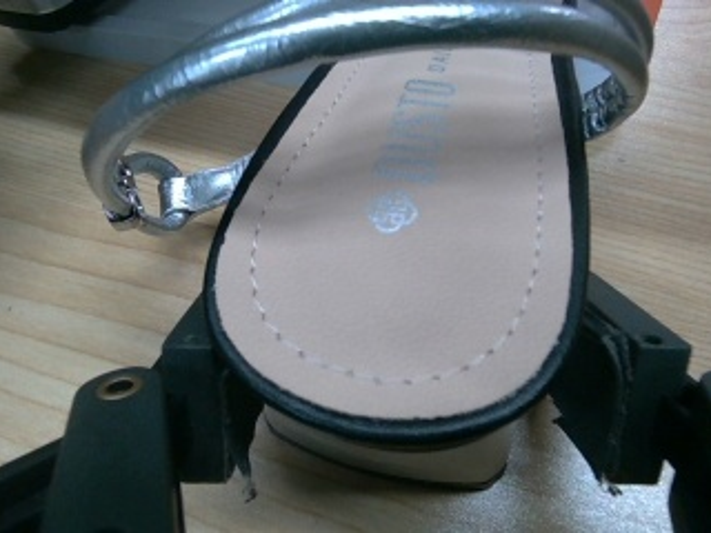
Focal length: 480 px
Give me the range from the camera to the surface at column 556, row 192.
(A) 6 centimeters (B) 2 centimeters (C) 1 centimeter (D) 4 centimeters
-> (A)
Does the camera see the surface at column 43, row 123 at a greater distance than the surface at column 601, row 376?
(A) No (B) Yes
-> (B)
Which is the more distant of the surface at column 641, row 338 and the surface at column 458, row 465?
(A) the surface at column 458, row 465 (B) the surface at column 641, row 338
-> (A)
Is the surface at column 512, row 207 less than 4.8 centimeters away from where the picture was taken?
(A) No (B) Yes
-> (A)
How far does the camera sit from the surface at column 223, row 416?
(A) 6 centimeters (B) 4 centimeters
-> (A)
